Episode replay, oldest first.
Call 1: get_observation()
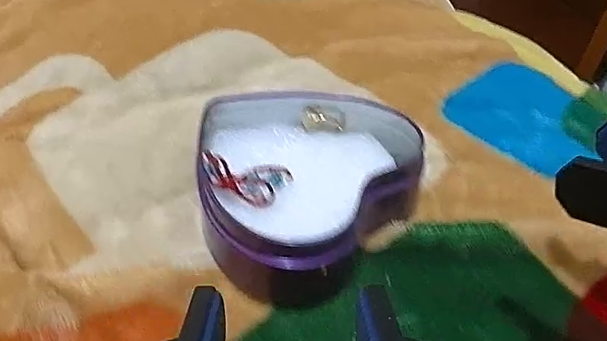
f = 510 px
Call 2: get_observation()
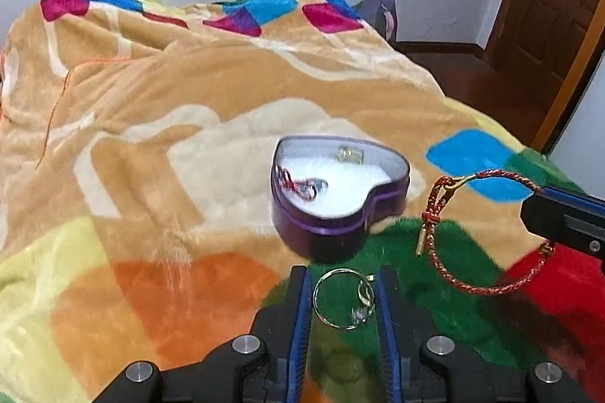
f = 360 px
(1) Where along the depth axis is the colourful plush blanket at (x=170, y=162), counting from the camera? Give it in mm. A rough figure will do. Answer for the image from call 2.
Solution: approximately 257 millimeters
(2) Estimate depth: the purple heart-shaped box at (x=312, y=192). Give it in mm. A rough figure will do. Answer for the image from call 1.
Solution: approximately 205 millimeters
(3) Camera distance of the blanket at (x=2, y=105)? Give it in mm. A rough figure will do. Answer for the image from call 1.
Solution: approximately 249 millimeters
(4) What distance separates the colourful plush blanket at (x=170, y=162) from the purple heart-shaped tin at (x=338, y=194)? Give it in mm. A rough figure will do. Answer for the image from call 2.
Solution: approximately 137 millimeters
